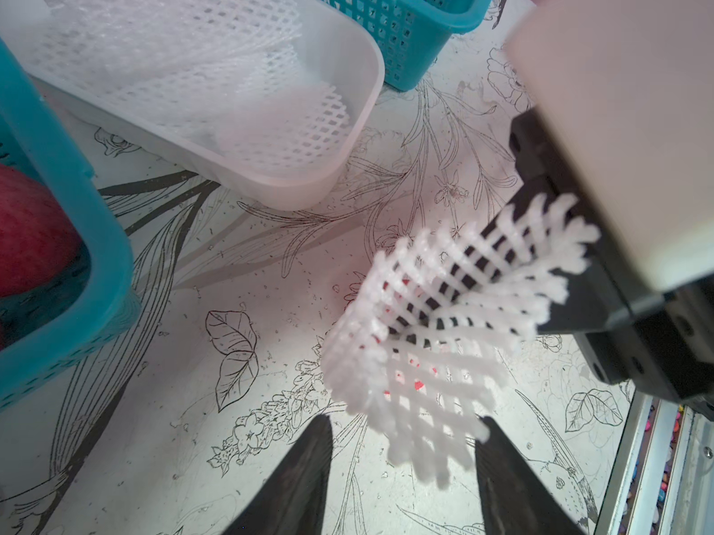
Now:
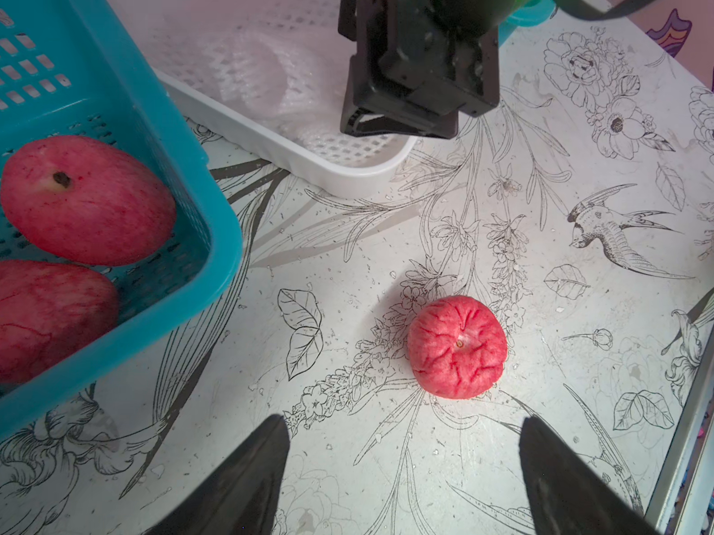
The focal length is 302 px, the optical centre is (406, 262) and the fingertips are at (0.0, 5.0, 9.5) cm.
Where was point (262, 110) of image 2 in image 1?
[176, 118]
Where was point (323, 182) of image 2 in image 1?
[254, 193]
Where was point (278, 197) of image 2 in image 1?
[206, 211]
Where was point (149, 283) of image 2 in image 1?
[47, 314]
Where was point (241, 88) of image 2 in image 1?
[150, 94]
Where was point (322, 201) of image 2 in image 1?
[257, 214]
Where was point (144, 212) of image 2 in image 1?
[29, 234]
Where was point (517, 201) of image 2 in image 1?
[464, 207]
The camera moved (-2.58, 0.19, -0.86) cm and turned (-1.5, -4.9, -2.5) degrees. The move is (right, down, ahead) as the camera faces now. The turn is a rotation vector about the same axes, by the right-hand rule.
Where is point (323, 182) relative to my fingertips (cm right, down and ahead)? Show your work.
In image 1: (254, 193)
Lens distortion: small
With the camera's turn undone = (254, 193) rotated by (1.5, 4.9, 2.5) degrees = (287, 182)
Shift in x = 287 − 323 = -36 px
Pixels from centre = 287 − 406 = -119 px
Depth = (focal length × move right − pixels from centre × move ahead) ÷ shift = (302 × (-2.58) − (-119) × (-0.86)) ÷ (-36) = (-779.16 − 102.34) ÷ (-36) = -881.5 ÷ (-36) = 24.5 cm
Right of the camera ≈ -6.7 cm
Down from the camera ≈ -6.1 cm
From the fingertips = (right, down, depth) − fingertips = (-6.7, -6.1, 24.5) − (0.0, 5.0, 9.5) = (-6.7, -11.1, 15.0) cm
Would closing now pinch that exact spot? no
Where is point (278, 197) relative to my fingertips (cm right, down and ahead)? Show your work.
In image 1: (206, 211)
Lens distortion: small
With the camera's turn undone = (206, 211) rotated by (1.5, 4.9, 2.5) degrees = (243, 198)
Shift in x = 243 − 278 = -35 px
Pixels from centre = 243 − 406 = -163 px
Depth = (focal length × move right − pixels from centre × move ahead) ÷ shift = (302 × (-2.58) − (-163) × (-0.86)) ÷ (-35) = (-779.16 − 140.18) ÷ (-35) = -919.34 ÷ (-35) = 26.3 cm
Right of the camera ≈ -11.2 cm
Down from the camera ≈ -5.3 cm
From the fingertips = (right, down, depth) − fingertips = (-11.2, -5.3, 26.3) − (0.0, 5.0, 9.5) = (-11.2, -10.3, 16.8) cm
Would closing now pinch that exact spot? no
